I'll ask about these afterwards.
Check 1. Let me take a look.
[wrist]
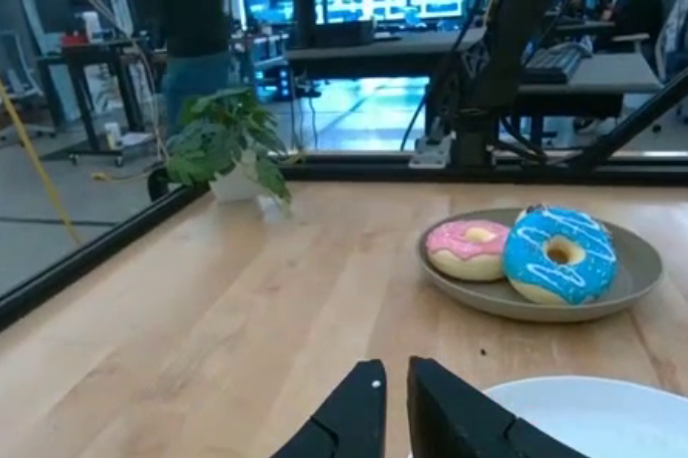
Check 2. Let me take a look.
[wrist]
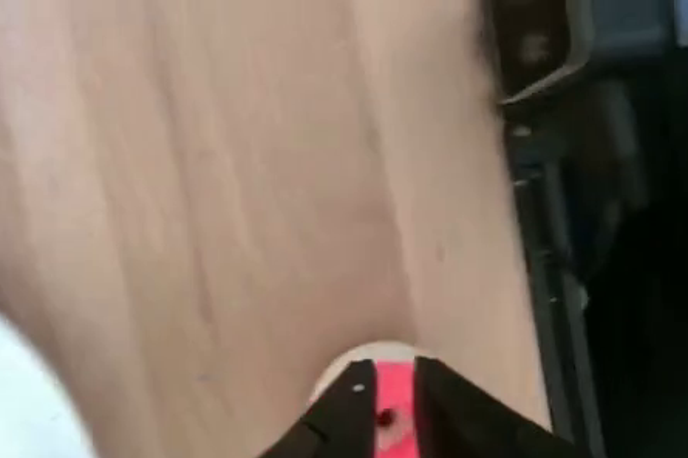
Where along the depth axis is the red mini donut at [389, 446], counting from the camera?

Approx. 171 mm

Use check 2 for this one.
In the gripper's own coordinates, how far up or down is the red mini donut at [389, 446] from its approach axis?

Down: 55 mm

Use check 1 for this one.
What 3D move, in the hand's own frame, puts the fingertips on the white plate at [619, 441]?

Right: 135 mm, down: 113 mm and forward: 122 mm

